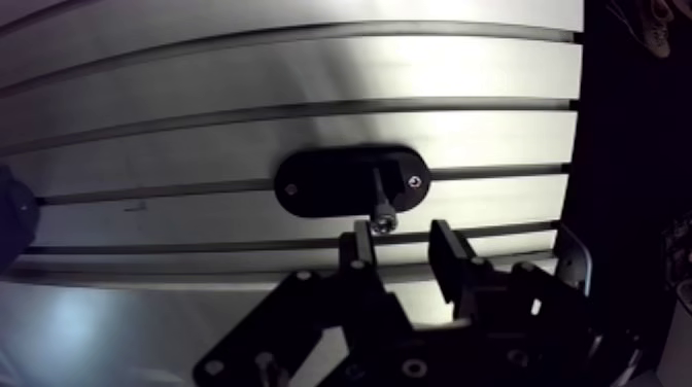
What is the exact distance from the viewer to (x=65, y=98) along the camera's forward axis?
238mm

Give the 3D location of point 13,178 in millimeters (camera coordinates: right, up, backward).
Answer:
(-279, 17, -264)

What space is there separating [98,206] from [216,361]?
0.247 meters

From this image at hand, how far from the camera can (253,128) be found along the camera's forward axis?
252 mm

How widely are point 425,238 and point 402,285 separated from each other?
0.040 m

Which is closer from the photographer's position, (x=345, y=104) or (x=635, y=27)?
(x=345, y=104)

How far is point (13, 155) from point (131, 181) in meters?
0.126

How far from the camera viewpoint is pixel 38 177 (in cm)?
26.6

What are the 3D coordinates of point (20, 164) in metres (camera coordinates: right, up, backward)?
(-0.266, 0.029, -0.260)

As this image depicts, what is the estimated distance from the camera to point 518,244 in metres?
0.293

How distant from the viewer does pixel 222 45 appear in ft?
0.761

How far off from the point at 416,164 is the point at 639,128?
4.986 ft

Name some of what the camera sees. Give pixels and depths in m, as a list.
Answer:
- small metal bolt (381, 203): 0.231 m
- black oval holder (318, 185): 0.257 m
- slotted aluminium table (308, 73): 0.237 m

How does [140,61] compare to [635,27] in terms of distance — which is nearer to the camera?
[140,61]

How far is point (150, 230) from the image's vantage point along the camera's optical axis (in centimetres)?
28.6

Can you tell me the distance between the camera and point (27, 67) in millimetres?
225

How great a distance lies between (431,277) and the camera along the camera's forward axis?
29.3cm

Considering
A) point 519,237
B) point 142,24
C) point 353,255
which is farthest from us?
point 519,237
